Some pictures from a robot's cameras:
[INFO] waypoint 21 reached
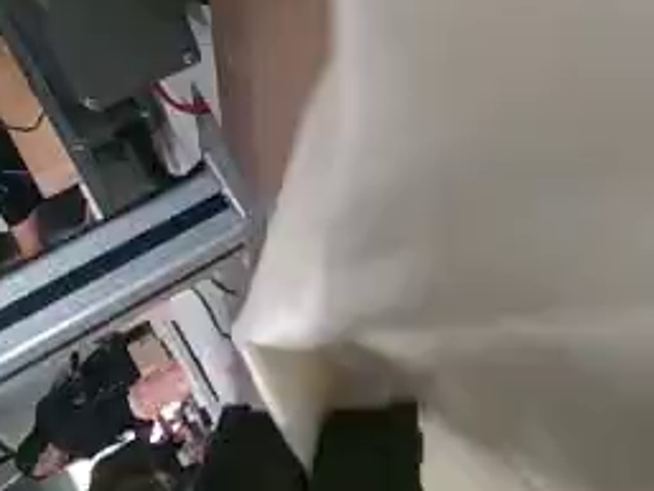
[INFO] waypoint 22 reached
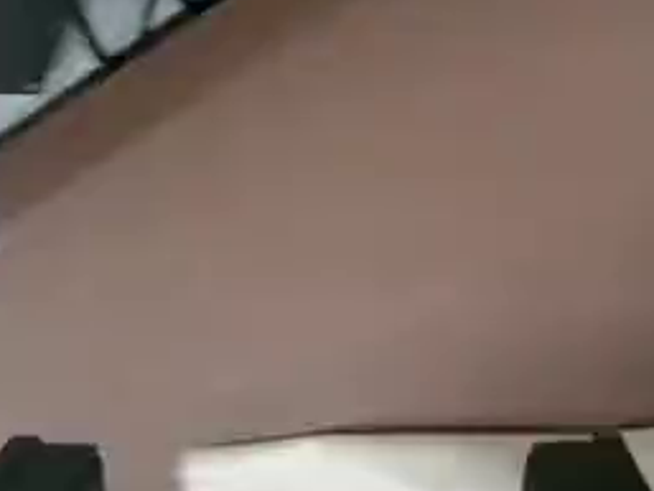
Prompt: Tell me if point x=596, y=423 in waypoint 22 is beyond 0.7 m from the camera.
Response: no

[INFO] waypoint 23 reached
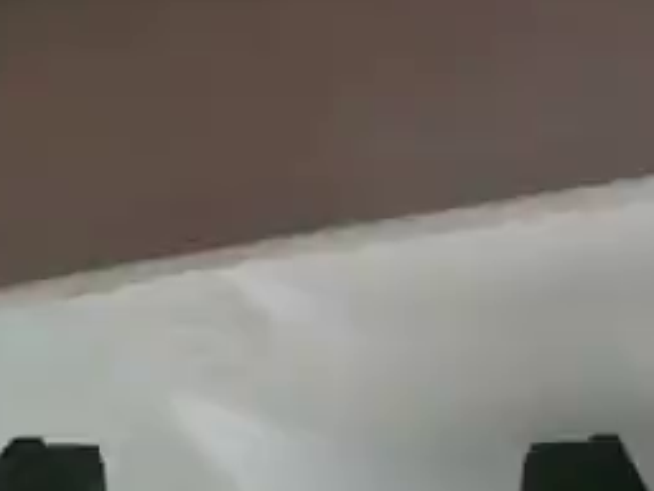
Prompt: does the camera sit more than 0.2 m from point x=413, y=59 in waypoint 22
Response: yes

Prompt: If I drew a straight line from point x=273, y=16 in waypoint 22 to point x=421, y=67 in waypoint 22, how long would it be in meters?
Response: 0.07

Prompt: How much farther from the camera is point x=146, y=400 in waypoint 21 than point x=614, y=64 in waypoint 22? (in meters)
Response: 2.77

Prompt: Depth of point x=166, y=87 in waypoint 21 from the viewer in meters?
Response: 0.57

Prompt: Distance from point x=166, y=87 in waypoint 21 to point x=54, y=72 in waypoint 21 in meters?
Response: 0.10

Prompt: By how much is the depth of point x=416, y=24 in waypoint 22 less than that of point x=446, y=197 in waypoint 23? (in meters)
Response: 0.09

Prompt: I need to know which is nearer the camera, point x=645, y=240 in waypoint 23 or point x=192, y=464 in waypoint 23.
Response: point x=645, y=240 in waypoint 23

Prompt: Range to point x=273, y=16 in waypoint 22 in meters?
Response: 0.34

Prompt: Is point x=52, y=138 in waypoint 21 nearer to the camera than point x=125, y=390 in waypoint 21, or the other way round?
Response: point x=52, y=138 in waypoint 21

